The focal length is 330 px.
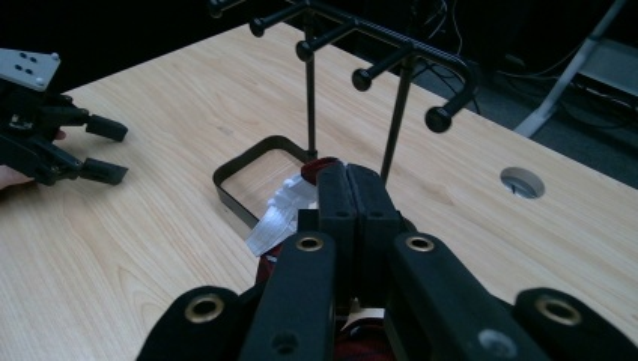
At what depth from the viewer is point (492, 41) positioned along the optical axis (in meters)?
1.45

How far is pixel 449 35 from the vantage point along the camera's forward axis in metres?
1.77

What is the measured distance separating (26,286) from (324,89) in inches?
16.11

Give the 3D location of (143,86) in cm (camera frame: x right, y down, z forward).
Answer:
(-26.2, -14.1, 48.8)

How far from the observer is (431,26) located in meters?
1.74

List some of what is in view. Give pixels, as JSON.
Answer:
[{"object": "white strap", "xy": [279, 211]}]

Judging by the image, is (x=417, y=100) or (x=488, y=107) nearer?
(x=417, y=100)

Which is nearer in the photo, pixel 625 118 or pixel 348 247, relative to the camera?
pixel 348 247

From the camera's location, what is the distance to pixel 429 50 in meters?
0.19

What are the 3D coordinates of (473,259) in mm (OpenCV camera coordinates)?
(149, 76, 314)

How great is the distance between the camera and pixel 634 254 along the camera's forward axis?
0.32 m

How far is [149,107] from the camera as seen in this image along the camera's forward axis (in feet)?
1.49

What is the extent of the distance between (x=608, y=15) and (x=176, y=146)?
155.5 cm

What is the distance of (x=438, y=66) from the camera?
1.77 meters

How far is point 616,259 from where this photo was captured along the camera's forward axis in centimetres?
31.9

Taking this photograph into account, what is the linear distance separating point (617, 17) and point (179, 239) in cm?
167.3

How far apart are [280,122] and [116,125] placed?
199 millimetres

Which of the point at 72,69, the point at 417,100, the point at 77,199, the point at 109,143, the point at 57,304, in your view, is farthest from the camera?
the point at 72,69
